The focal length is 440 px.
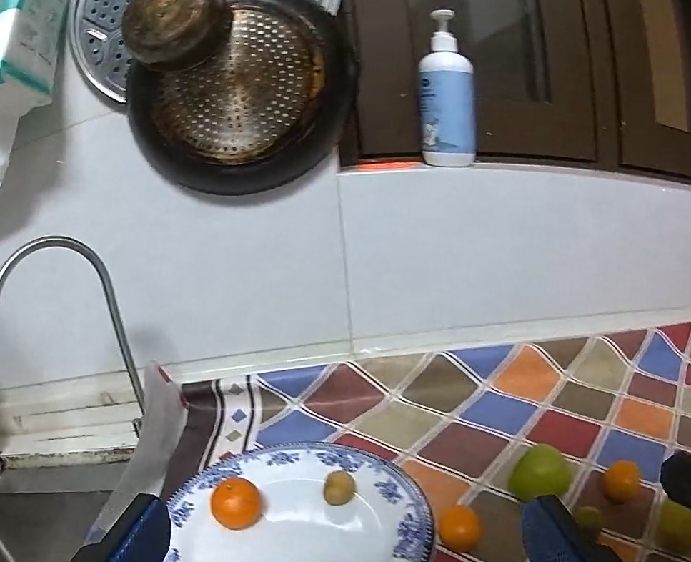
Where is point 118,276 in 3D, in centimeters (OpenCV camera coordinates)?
(-25.4, -1.5, 45.1)

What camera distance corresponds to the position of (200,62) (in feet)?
1.178

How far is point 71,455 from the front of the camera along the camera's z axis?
0.420m

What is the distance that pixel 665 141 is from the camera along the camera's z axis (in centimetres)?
54.3

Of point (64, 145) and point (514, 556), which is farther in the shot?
point (64, 145)

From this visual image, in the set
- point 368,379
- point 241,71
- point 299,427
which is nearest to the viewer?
point 241,71

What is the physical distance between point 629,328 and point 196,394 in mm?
572

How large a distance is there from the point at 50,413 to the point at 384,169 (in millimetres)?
511

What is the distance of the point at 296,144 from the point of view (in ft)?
1.331

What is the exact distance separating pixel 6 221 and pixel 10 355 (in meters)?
0.178

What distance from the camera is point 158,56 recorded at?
325mm

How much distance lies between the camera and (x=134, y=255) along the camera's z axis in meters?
0.448

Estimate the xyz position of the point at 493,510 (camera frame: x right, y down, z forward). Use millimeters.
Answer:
(118, 176, 296)

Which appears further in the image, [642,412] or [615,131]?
[615,131]

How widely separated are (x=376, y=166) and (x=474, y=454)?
0.315 meters

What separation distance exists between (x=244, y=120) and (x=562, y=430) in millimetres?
433

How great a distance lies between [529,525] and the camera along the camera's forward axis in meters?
0.092

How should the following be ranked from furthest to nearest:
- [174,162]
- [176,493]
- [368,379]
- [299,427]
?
[368,379] → [299,427] → [174,162] → [176,493]

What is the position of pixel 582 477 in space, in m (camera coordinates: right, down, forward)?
(0.210, 0.162, 0.316)

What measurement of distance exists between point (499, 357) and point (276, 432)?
0.877 ft

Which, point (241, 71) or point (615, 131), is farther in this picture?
point (615, 131)

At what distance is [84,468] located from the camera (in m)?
0.408

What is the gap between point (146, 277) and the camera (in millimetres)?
456
